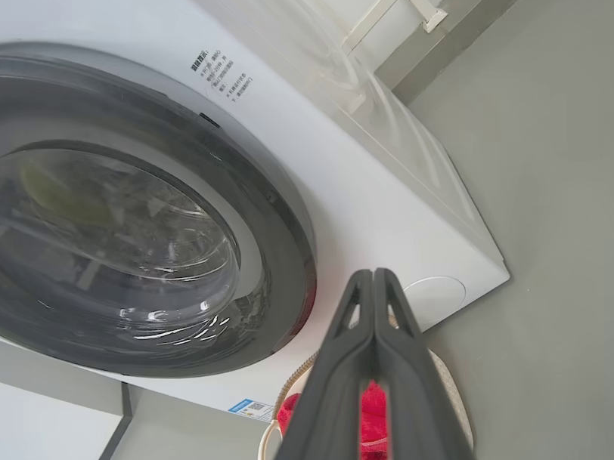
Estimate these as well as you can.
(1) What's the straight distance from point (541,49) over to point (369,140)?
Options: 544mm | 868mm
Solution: 544mm
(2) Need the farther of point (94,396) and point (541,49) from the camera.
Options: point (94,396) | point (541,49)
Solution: point (94,396)
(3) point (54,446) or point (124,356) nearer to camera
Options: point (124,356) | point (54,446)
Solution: point (124,356)
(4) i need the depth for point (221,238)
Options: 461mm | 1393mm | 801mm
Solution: 461mm
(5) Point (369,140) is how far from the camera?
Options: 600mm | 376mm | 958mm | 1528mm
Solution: 376mm
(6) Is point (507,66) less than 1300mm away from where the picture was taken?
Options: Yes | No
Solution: Yes
